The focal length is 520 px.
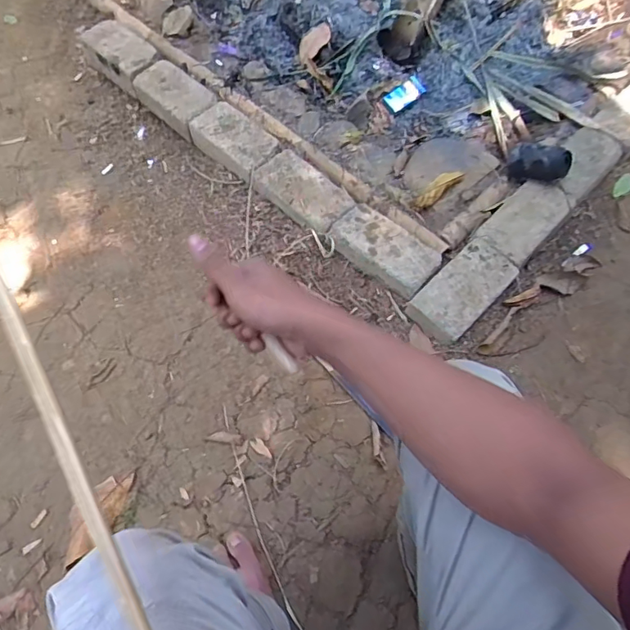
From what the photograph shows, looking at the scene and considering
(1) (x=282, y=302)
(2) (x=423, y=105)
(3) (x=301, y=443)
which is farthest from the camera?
(2) (x=423, y=105)

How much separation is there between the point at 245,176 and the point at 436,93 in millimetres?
578

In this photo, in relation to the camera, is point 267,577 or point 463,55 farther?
point 463,55

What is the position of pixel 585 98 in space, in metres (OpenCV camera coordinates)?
(0.665, -0.532, 1.269)

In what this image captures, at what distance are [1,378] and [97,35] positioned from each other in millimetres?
884

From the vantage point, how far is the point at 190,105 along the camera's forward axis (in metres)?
1.179

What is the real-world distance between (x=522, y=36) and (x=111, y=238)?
123.1 cm

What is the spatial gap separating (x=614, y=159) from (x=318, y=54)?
0.759 meters

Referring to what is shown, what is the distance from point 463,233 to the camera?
104.2cm

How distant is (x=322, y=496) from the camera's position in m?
0.836

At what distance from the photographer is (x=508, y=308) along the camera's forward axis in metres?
0.970

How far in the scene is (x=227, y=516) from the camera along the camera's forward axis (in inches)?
32.51

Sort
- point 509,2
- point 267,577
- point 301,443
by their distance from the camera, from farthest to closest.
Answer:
point 509,2
point 301,443
point 267,577

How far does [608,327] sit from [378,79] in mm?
832

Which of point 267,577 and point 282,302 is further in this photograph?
point 267,577

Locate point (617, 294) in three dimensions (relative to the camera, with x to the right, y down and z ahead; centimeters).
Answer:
(59.0, -3.9, 100.6)

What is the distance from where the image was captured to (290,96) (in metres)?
1.218

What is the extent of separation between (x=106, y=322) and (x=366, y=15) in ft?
3.401

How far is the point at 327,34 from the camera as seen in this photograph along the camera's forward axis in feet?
4.345

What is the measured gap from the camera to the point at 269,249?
1.061 m

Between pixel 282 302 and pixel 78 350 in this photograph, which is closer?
pixel 282 302

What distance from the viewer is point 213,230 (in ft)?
3.645

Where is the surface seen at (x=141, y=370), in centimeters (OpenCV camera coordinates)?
(-32.5, 10.3, 96.4)
